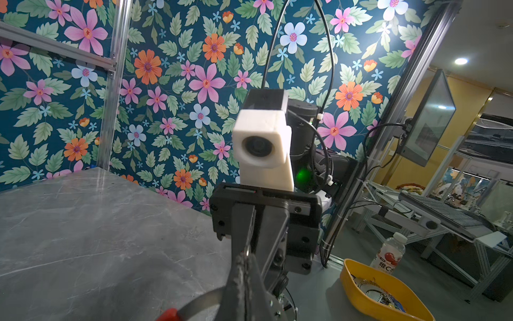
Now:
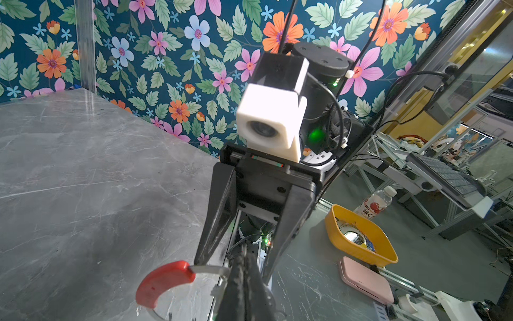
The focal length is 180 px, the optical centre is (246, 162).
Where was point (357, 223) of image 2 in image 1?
[376, 279]
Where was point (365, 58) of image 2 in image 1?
[338, 120]
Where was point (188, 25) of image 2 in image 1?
[193, 110]
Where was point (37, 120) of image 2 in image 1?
[53, 197]
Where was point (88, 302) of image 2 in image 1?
out of view
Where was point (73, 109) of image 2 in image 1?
[86, 185]
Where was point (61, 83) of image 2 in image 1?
[80, 164]
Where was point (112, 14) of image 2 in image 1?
[132, 109]
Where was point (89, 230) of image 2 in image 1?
[86, 306]
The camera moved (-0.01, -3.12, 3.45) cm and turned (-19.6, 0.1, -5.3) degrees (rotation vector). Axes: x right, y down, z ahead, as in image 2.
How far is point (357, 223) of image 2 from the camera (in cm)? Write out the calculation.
Same point in image 1: (376, 279)
Lens distortion: small, but non-square pixels can throw off triangulation
Depth: about 71.3 cm
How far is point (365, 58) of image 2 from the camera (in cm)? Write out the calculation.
Same point in image 1: (338, 120)
Lens distortion: small, but non-square pixels can throw off triangulation
Depth: about 52.3 cm
